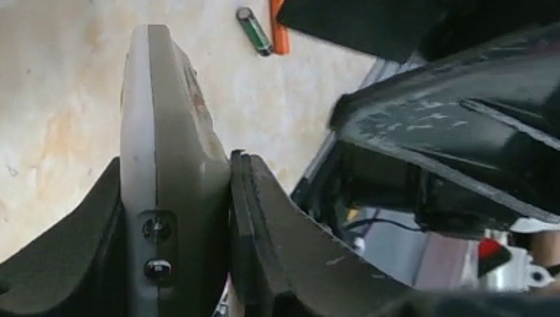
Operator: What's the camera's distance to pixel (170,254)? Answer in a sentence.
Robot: In this image, the depth of pixel (170,254) is roughly 0.113m.
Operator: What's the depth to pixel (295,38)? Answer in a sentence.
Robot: In this image, the depth of pixel (295,38) is roughly 0.485m.
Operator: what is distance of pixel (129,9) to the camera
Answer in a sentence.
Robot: The picture puts pixel (129,9) at a depth of 0.293m.
